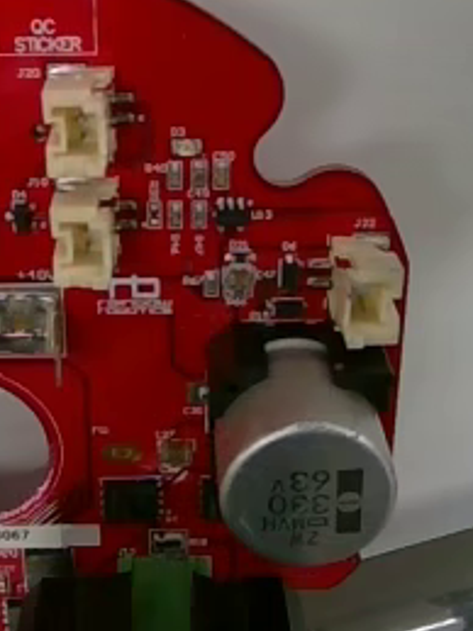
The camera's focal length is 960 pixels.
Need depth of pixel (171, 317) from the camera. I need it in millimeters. approx. 102 mm
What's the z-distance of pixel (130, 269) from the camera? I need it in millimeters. approx. 98 mm
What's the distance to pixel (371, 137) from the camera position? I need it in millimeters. approx. 111 mm
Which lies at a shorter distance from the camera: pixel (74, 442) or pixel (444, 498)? pixel (74, 442)
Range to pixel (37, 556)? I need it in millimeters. approx. 114 mm
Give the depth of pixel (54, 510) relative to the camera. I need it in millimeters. approx. 111 mm
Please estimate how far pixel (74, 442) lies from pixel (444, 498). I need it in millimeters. approx. 54 mm
